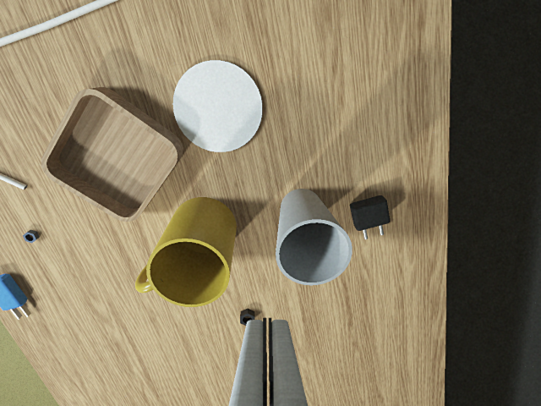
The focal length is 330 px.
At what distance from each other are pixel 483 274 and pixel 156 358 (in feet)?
2.64

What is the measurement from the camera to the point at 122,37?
0.30m

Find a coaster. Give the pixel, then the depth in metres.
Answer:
(217, 106), 0.326 metres

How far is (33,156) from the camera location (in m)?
0.34

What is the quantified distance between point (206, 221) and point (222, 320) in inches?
7.37

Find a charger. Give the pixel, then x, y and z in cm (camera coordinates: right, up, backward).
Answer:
[370,214], at (11.1, -1.3, -36.2)

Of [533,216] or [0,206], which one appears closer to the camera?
[0,206]

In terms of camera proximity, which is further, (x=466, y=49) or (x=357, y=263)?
(x=466, y=49)

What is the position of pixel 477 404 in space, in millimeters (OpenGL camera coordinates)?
(647, -631, -1020)

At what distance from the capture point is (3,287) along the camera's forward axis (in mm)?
390

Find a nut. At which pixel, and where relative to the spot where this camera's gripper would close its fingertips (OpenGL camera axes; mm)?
(247, 313), offset (-29, -94, -295)

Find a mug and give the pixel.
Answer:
[191, 261]

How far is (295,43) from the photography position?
0.31m

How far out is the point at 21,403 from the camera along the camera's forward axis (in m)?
1.42

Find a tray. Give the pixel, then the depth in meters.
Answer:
(111, 153), 0.342 meters

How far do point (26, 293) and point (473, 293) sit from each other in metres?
1.01

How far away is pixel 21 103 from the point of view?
0.32 metres

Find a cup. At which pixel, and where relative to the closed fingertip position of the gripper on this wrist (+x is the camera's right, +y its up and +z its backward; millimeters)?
[310, 242], offset (44, 8, -221)

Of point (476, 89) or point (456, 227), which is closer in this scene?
point (476, 89)

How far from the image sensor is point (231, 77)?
0.32 metres

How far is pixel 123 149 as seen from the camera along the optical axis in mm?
341

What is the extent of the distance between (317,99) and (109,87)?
20.6 cm

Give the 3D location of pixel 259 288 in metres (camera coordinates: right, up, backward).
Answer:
(-0.014, -0.110, -0.420)
